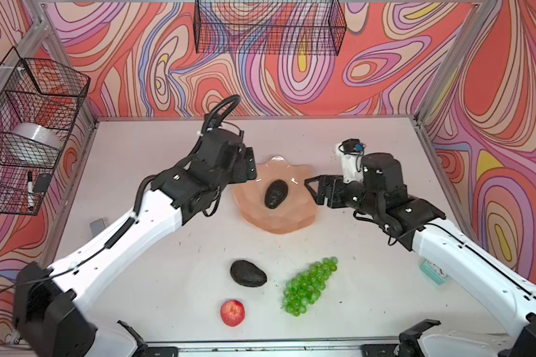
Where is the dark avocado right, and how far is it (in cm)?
(246, 273), 83.0 cm
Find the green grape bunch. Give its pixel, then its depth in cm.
(301, 292), 81.3 cm
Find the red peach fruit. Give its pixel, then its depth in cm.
(232, 311), 78.2 cm
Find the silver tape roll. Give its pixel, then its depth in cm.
(34, 131), 75.7 cm
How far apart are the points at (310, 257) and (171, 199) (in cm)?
52.9
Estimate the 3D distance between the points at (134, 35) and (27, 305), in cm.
81.5
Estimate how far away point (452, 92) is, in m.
1.113
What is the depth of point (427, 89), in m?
1.208
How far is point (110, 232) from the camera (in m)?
0.470
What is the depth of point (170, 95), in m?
1.205
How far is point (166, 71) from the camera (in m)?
1.133
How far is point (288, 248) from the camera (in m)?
0.927
